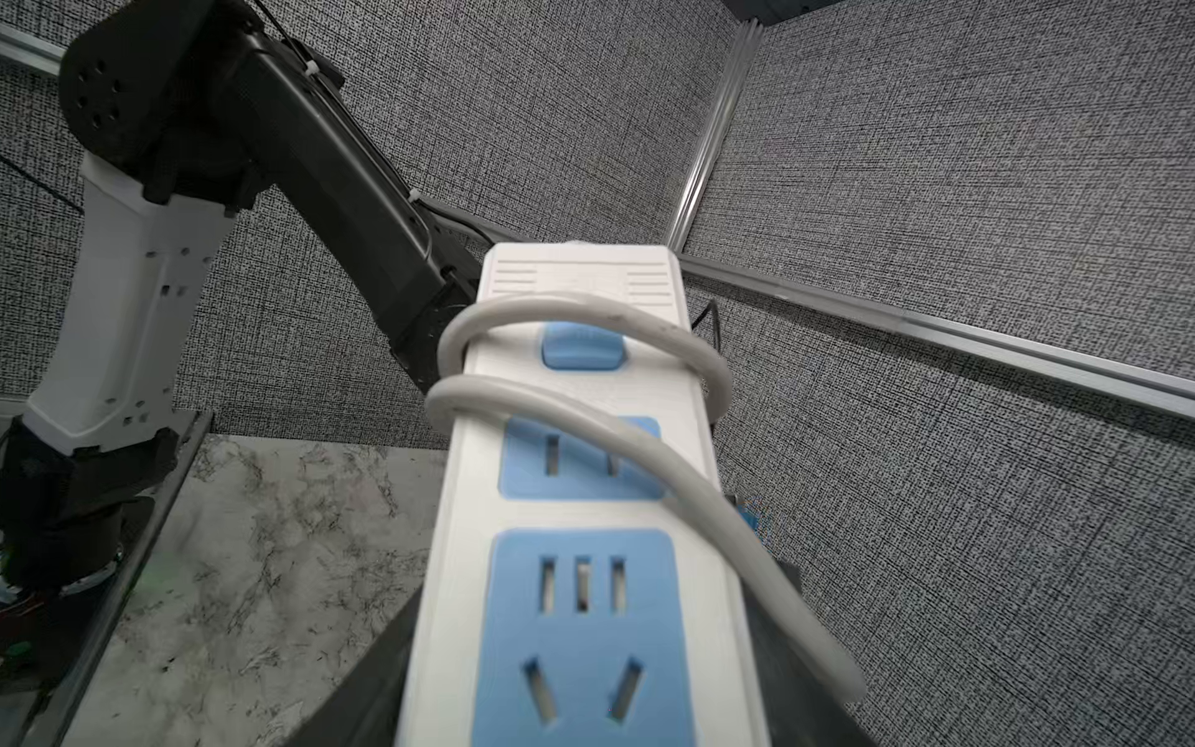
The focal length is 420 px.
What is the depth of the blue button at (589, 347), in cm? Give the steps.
Real size ≈ 2.2 cm
Edge pixels: (540, 346), (625, 348)
Size in pixels = sqrt((625 - 540)^2 + (348 - 346)^2) = 85 px
Distance from the camera = focal length * real size / size in pixels = 420 * 2.2 / 85 = 10.9 cm
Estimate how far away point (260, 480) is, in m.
0.57
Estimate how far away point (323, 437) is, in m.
0.75
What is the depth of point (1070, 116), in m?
0.48
